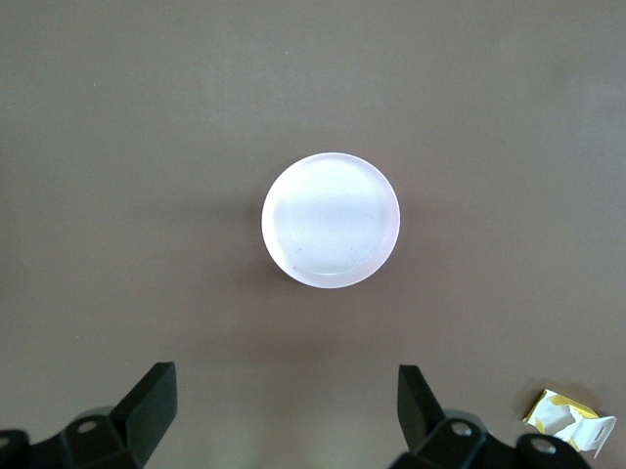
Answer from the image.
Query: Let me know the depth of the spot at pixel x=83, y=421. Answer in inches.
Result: In this image, the depth of the spot at pixel x=83, y=421 is roughly 4.3in.
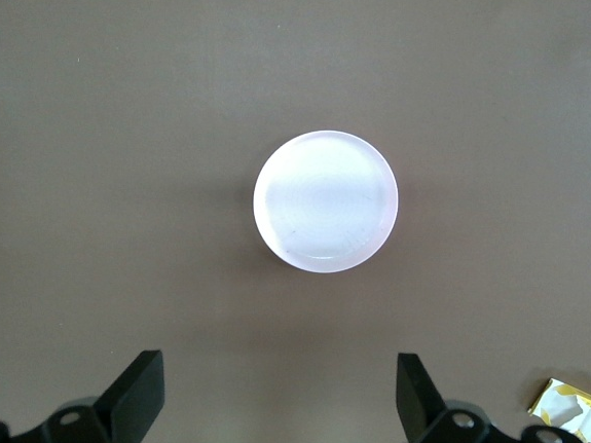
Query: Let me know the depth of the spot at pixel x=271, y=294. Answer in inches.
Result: In this image, the depth of the spot at pixel x=271, y=294 is roughly 22.0in.
